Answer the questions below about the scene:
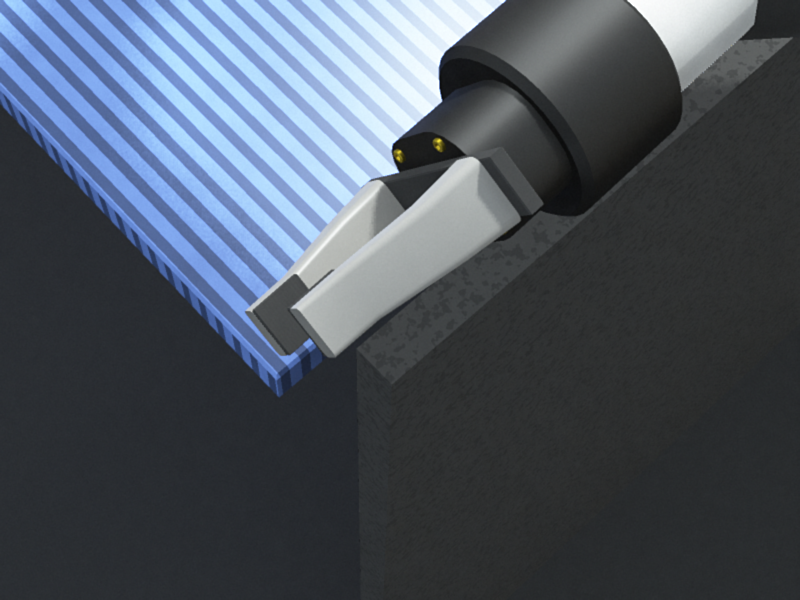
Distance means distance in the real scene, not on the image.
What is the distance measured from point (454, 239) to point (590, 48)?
8.4 cm

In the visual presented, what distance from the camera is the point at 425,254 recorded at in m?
0.499

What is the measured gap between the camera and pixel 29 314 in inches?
59.06

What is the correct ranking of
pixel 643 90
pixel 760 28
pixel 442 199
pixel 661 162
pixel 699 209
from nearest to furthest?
1. pixel 442 199
2. pixel 643 90
3. pixel 760 28
4. pixel 661 162
5. pixel 699 209

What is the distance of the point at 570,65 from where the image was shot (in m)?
0.526

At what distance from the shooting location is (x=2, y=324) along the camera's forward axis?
1496mm

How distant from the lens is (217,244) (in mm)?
857

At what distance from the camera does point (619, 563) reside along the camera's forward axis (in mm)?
1418

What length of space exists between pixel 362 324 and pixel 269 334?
52 millimetres

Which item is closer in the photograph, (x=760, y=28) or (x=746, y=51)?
(x=760, y=28)

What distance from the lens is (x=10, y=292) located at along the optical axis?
1508 millimetres

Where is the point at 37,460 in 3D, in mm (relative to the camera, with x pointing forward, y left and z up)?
(1445, 323, -143)

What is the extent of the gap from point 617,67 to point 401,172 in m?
0.085

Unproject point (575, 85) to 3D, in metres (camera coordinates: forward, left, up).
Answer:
(0.525, -0.057, 0.069)

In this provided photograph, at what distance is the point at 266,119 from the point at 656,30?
37.6 centimetres

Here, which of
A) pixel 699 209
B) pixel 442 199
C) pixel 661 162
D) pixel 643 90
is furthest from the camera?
pixel 699 209

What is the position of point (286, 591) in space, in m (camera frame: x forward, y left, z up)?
(1.402, 0.098, -0.252)

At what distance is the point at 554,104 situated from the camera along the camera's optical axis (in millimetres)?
522

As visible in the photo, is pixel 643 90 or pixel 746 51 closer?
pixel 643 90

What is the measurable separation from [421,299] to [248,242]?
0.799ft

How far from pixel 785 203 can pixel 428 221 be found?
20.65 inches

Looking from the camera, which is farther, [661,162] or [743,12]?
[661,162]

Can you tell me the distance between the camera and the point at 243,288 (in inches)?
33.34
